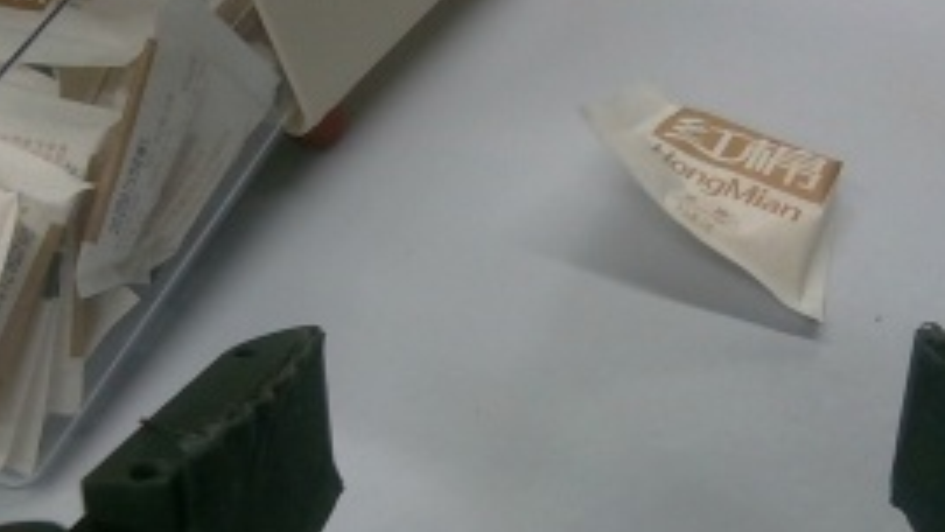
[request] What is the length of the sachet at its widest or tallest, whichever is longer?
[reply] It measures roughly 6cm.
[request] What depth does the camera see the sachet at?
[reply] The camera is 17cm from the sachet.
